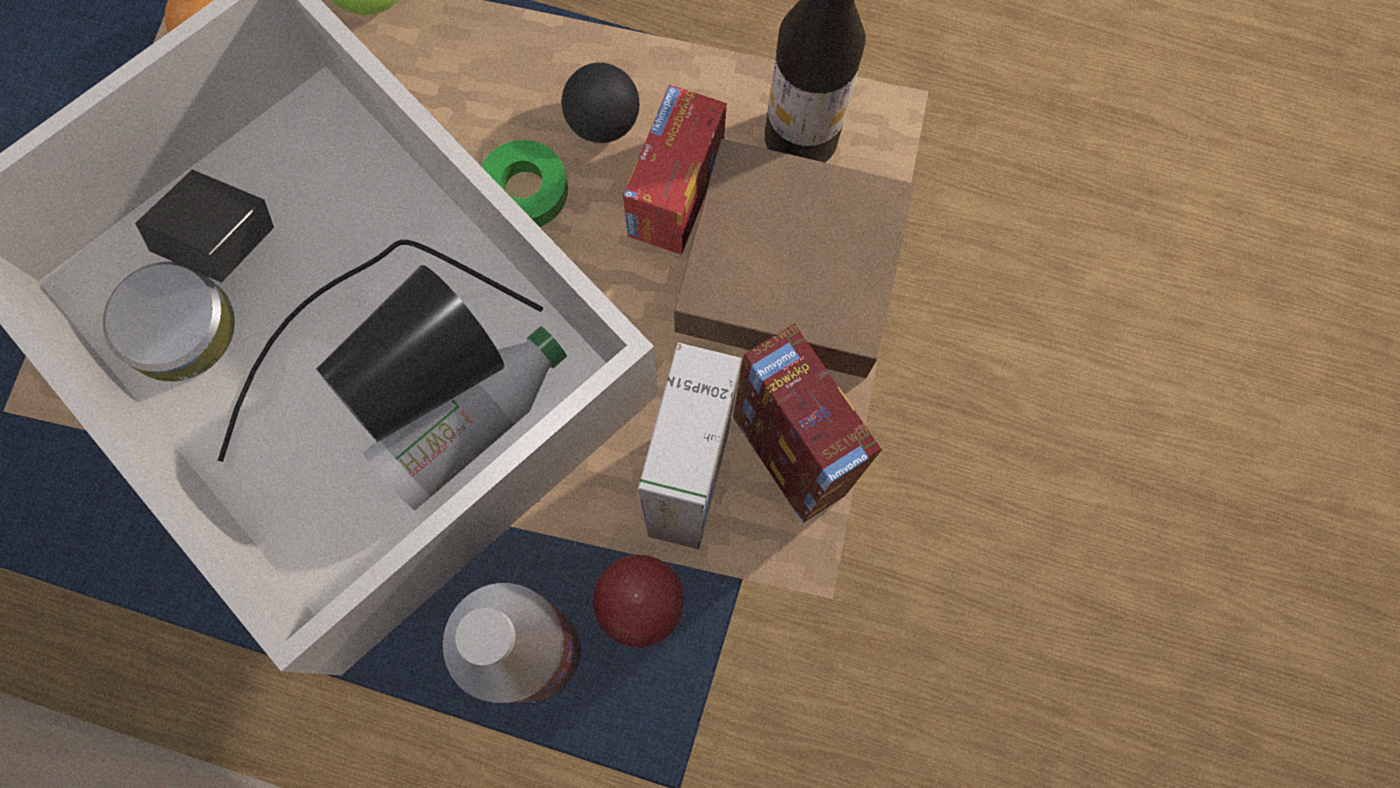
[request] Less than 200 cm between the lens and the block at column 205, row 225? (yes/no)
[reply] yes
[request] Tell me the distance between the cup at column 410, row 356 and the can at column 168, row 322. Report lengths in cm. No need to be exact.
[reply] 23 cm
[request] From the camera's point of view, is the can at column 168, row 322 more than 200 cm away? (yes/no)
[reply] no
[request] Where along the depth axis is the cup at column 410, row 356, counting from the camera? Report lengths in cm. No need to be exact.
[reply] 70 cm
[request] What's the depth to the spot at column 725, row 488? Report lengths in cm. No need to be exact.
[reply] 81 cm
